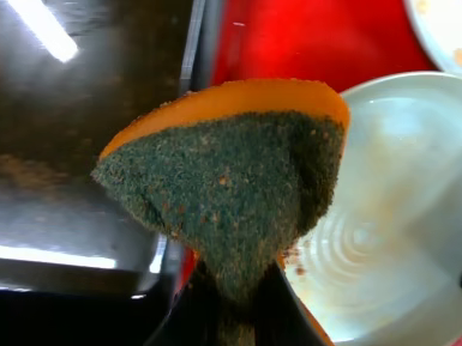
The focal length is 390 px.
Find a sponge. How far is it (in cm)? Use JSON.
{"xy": [239, 186], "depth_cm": 7.9}
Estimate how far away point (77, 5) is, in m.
0.184
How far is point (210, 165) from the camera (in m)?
0.079
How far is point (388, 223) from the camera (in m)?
0.230
